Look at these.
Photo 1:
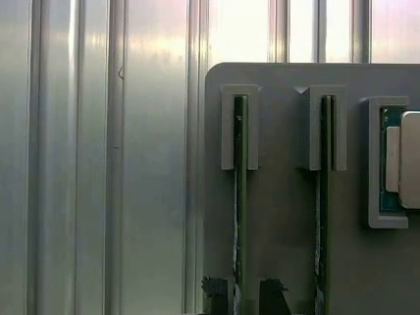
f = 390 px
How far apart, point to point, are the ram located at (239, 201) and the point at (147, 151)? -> 5.6 centimeters
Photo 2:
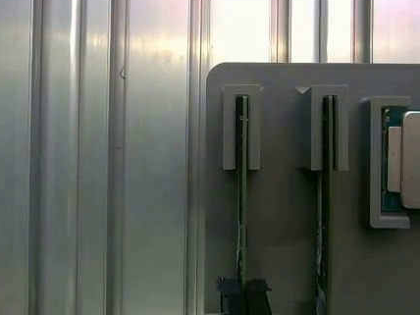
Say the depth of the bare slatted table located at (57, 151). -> 19.4 centimeters
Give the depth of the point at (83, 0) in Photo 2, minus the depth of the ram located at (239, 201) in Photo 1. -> 3.1 centimeters
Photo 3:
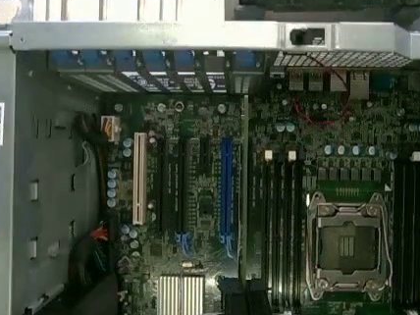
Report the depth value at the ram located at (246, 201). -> 36.9 centimeters
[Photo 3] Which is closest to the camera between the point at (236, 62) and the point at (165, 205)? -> the point at (236, 62)
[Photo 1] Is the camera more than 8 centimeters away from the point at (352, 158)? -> yep
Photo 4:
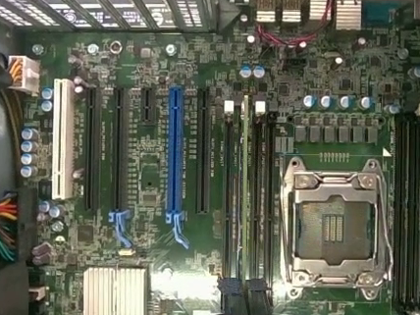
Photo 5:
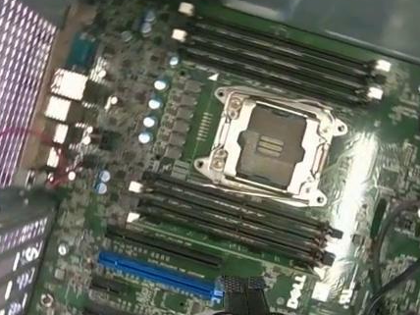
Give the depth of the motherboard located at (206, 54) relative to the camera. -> 29.2 centimeters
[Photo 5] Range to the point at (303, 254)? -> 28.9 centimeters
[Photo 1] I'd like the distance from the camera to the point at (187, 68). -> 19.0 centimeters
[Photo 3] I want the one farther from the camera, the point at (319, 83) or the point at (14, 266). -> the point at (319, 83)
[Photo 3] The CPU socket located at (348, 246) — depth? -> 36.3 centimeters
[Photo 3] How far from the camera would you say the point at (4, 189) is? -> 23.6 centimeters
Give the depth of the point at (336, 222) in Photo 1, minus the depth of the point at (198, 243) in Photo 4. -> -10.9 centimeters
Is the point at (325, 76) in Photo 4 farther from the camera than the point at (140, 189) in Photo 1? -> yep
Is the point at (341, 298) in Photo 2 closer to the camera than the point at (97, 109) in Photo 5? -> yep
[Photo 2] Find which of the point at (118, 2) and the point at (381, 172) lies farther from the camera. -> the point at (118, 2)
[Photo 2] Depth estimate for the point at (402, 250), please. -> 17.6 centimeters
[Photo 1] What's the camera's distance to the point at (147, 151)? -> 19.1 centimeters
